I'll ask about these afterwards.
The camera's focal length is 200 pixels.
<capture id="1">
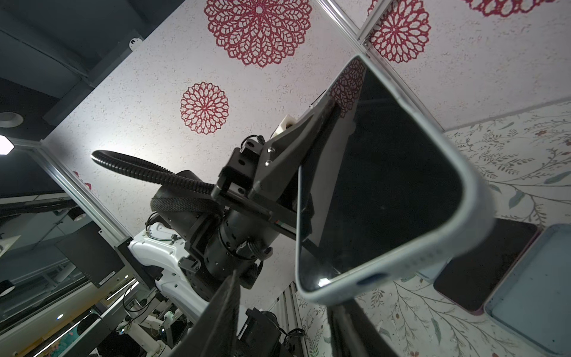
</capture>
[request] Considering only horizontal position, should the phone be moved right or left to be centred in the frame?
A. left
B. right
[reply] A
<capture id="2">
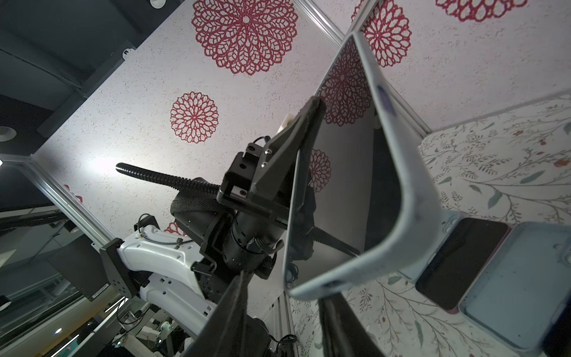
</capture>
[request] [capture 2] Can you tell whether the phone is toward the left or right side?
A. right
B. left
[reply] A
